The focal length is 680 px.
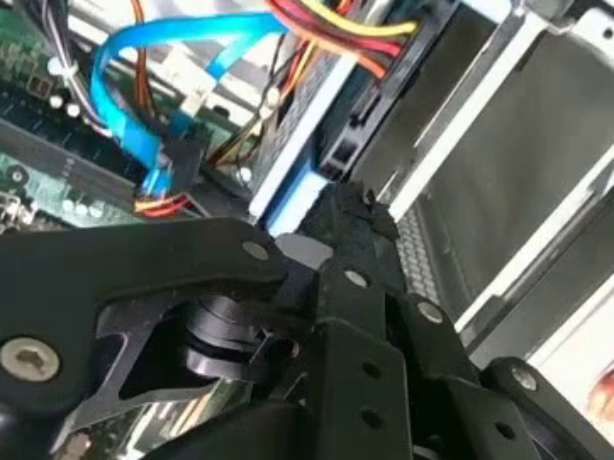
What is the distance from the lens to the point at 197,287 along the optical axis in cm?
10.0

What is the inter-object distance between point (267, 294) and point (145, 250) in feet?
0.078

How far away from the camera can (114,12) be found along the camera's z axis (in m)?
0.336

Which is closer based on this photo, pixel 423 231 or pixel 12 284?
pixel 12 284

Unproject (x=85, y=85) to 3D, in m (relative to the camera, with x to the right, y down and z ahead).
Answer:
(-0.091, -0.059, 0.280)

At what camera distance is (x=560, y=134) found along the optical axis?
26.7 cm

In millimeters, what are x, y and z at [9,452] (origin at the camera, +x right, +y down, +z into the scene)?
(-30, 22, 66)

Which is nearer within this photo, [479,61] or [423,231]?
[479,61]

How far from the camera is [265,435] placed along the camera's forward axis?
80 mm

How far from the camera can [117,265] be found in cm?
9.2

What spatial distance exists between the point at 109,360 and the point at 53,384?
0.085ft

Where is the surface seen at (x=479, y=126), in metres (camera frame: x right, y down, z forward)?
(0.088, -0.053, 0.350)

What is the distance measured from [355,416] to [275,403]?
0.47 inches

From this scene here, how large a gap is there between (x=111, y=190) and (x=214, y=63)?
105mm

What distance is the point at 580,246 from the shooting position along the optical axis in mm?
206

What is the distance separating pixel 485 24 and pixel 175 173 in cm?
9.7

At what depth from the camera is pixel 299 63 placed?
11.12 inches

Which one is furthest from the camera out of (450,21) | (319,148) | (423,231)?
(423,231)

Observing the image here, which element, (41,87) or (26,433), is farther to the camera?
(41,87)

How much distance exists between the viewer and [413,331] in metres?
0.121

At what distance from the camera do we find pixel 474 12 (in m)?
0.192

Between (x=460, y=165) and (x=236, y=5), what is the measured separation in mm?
138

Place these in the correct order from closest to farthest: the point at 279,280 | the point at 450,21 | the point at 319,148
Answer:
the point at 279,280 → the point at 450,21 → the point at 319,148
